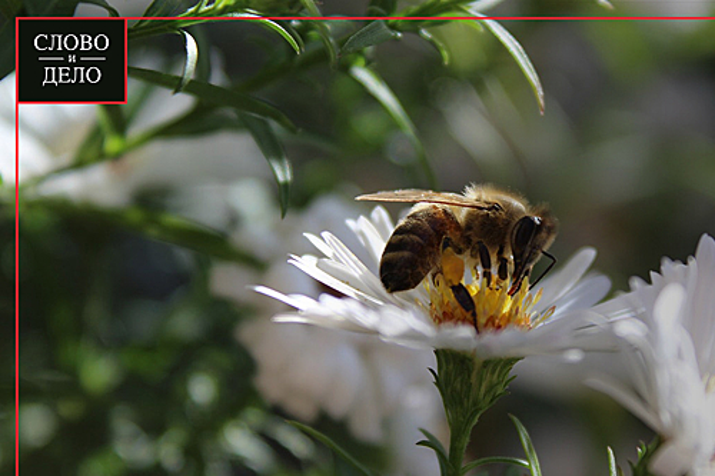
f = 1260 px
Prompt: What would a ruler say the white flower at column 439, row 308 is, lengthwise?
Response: About 0.025 metres.

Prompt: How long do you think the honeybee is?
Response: About 0.014 metres.

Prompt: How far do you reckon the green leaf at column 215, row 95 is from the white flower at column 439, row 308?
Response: About 0.025 metres.

